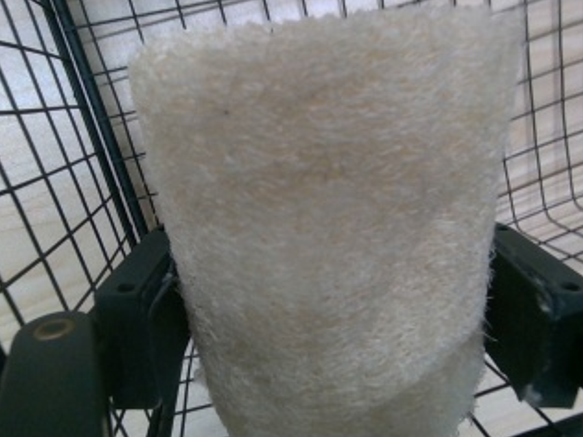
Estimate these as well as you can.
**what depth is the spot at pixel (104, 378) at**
5.7 centimeters

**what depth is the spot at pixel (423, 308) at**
6.2 centimeters

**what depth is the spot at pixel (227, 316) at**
6.4 centimeters

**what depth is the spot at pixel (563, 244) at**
17.0 centimeters

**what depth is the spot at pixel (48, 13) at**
11.2 centimeters

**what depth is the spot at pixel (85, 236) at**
13.3 centimeters

